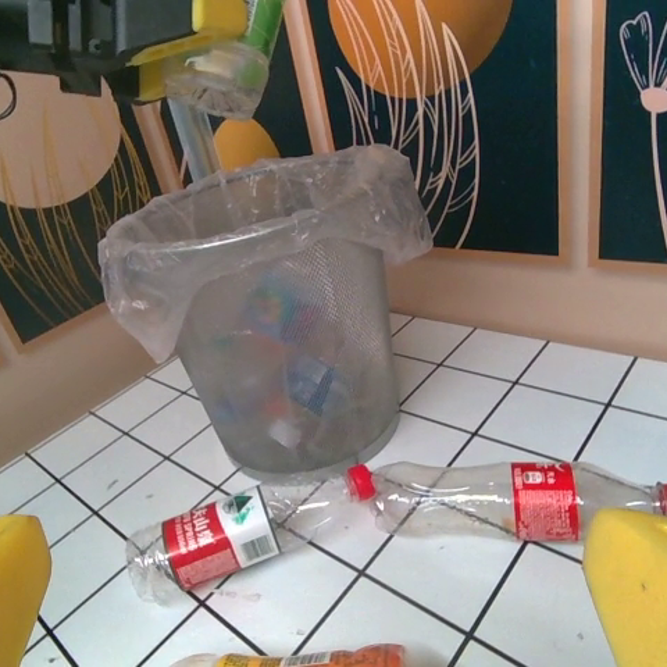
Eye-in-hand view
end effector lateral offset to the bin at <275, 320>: left 2.6 cm
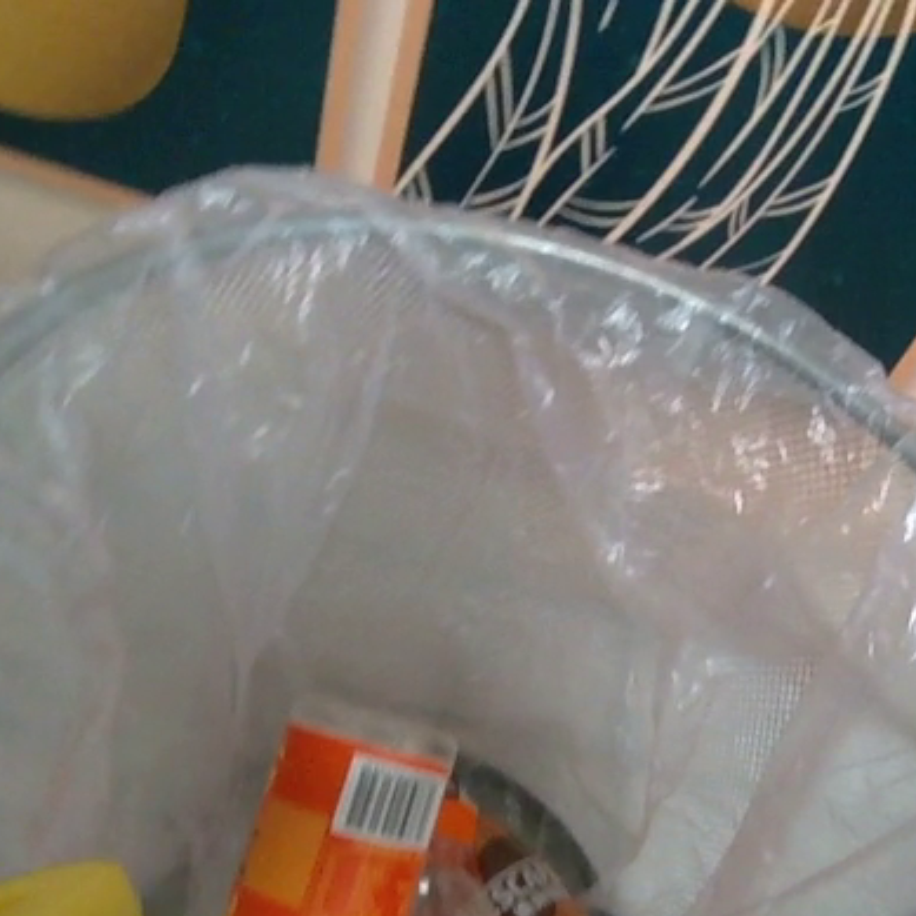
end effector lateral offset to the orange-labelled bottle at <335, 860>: left 7.7 cm
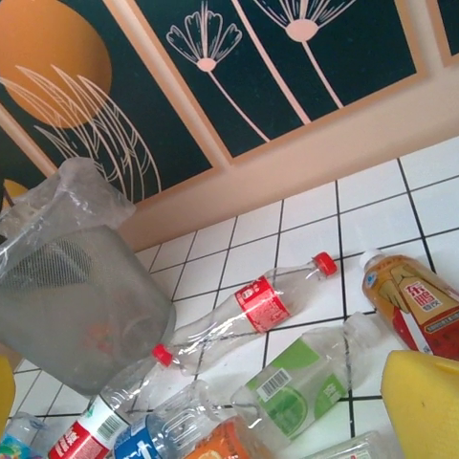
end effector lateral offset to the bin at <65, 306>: left 16.1 cm
